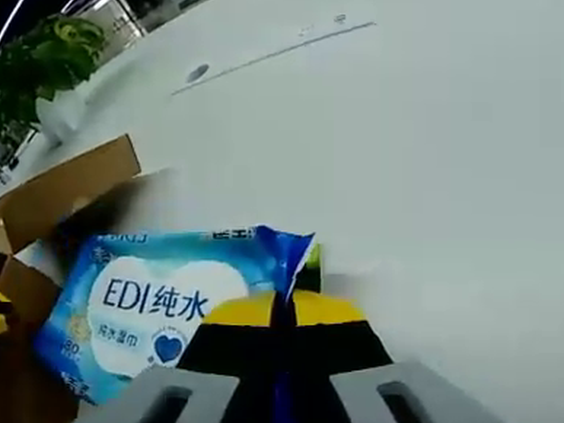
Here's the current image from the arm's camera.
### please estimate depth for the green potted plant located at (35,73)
about 17.5 in

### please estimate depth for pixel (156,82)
about 18.4 in

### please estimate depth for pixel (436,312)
about 4.7 in

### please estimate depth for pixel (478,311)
about 4.3 in

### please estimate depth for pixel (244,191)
about 8.5 in

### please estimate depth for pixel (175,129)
about 12.7 in

